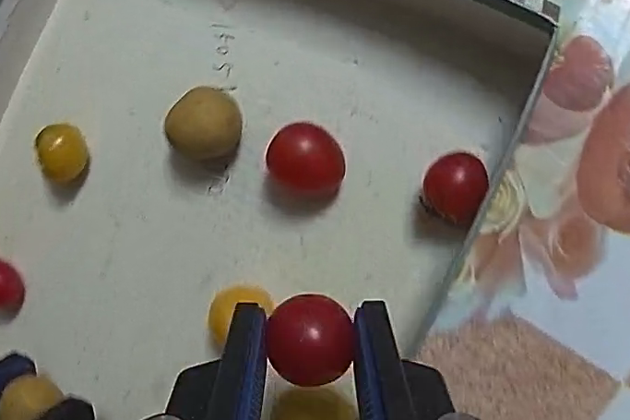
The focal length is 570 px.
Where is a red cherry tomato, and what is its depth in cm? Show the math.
Location: (307, 333)
Edge pixels: (309, 294), (309, 386)
Span in pixels = 386 - 294 = 92 px
Physical span ≈ 2.0 cm
Depth = focal length · physical span / span in pixels = 570 · 2.0 / 92 = 12.4 cm
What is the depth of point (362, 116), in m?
0.182
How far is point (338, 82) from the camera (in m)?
0.186
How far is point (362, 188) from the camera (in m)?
0.180
